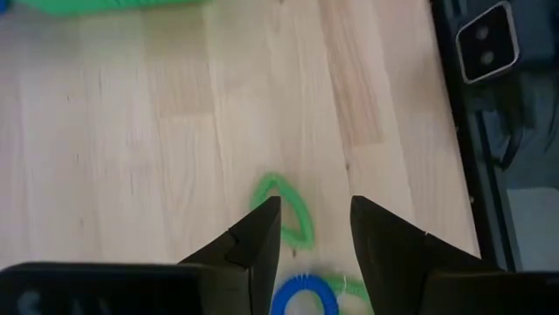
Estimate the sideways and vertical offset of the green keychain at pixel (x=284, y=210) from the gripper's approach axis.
The alignment correction needed for the green keychain at pixel (x=284, y=210) in gripper coordinates is 0.9 cm left and 5.0 cm down.

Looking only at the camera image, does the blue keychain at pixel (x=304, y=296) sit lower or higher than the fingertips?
The blue keychain at pixel (x=304, y=296) is lower in the camera image.

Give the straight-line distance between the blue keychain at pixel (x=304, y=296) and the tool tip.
Around 11.9 cm to the blue keychain at pixel (x=304, y=296).

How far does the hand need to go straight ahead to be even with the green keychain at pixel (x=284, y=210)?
Still 8.7 cm.

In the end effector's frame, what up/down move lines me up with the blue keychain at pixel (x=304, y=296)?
The up/down move of the end effector in its own frame that lines it up with the blue keychain at pixel (x=304, y=296) is 10.3 cm down.

